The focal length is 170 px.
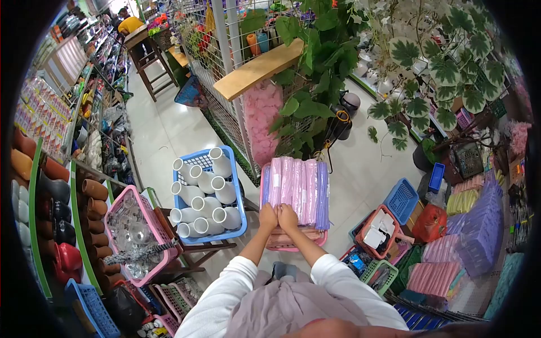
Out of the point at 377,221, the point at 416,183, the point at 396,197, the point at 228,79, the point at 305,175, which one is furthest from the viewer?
the point at 416,183

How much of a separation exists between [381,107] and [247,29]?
434 millimetres

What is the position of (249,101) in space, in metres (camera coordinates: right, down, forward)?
(-0.087, -0.232, 0.576)

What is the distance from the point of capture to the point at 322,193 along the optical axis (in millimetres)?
735

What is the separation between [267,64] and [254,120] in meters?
0.244

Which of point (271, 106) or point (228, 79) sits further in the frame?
point (271, 106)

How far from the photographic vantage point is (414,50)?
0.196m

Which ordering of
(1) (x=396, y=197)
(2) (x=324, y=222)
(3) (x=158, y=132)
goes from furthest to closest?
1. (3) (x=158, y=132)
2. (1) (x=396, y=197)
3. (2) (x=324, y=222)

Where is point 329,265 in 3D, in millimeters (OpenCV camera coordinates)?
(142, 254, 378)

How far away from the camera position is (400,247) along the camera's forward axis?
1230 millimetres

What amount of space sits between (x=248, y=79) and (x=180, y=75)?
1722mm

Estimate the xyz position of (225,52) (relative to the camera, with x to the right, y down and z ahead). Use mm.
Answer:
(-137, -325, 393)

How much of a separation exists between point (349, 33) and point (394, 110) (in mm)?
313

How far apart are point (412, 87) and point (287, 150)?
2.271 feet

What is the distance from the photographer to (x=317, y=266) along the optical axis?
396 mm

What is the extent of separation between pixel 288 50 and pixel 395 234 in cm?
154.3

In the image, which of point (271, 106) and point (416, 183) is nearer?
point (271, 106)

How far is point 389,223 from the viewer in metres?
1.179

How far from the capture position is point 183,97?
1133 mm

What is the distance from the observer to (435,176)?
124.5 cm

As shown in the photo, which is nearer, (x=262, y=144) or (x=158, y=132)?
(x=262, y=144)

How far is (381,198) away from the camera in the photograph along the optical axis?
152.5 centimetres

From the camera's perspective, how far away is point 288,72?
0.502 m
